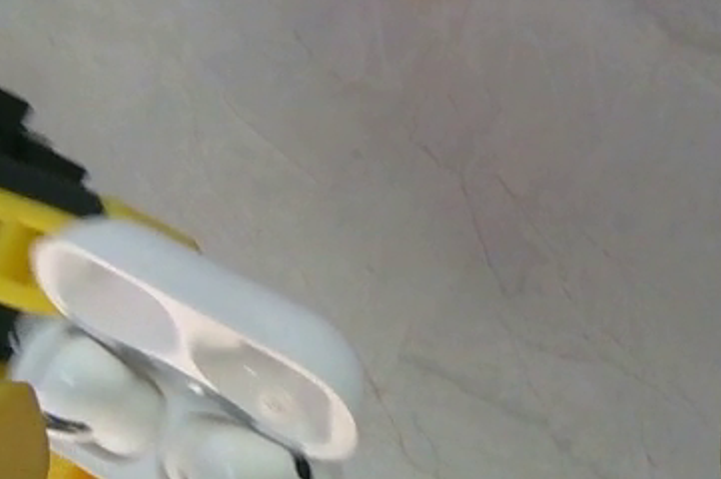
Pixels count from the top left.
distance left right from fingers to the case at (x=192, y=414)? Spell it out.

Three centimetres left.

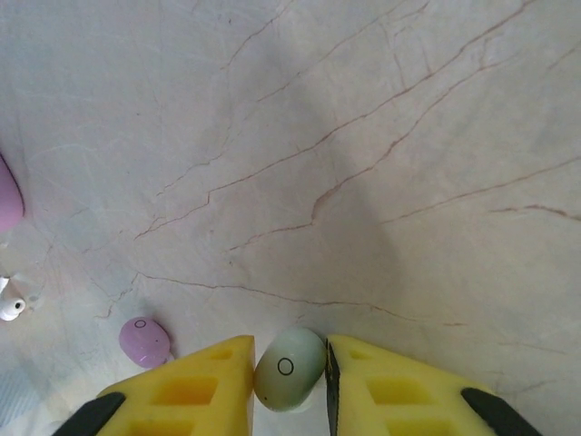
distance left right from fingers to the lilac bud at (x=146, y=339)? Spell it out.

Six centimetres left.

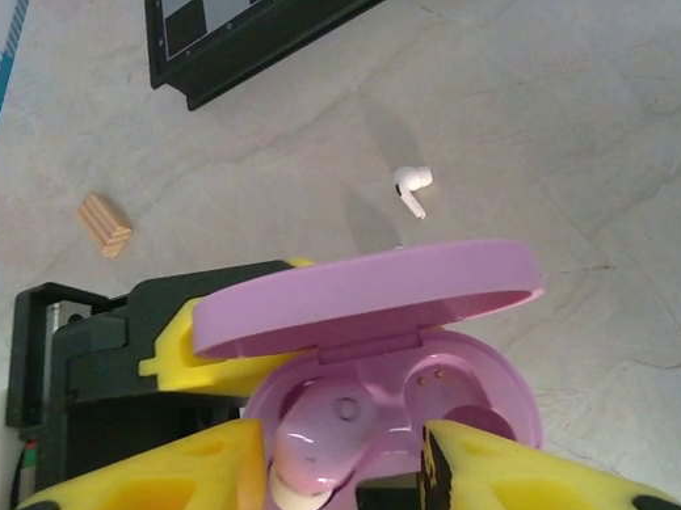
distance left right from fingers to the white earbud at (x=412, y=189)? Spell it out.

Four centimetres right.

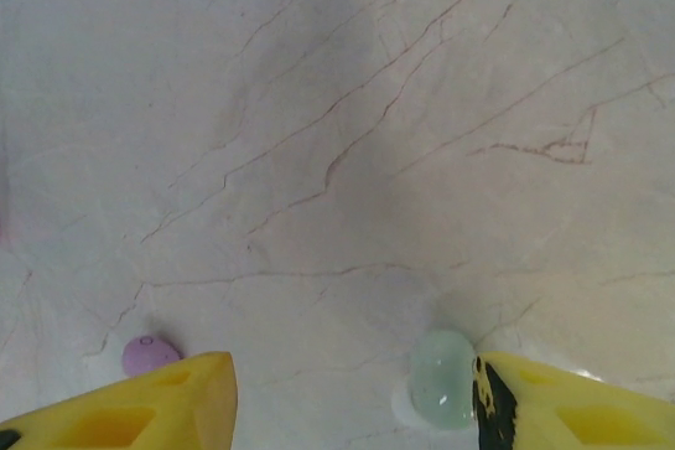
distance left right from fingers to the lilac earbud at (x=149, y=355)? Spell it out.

Seven centimetres left.

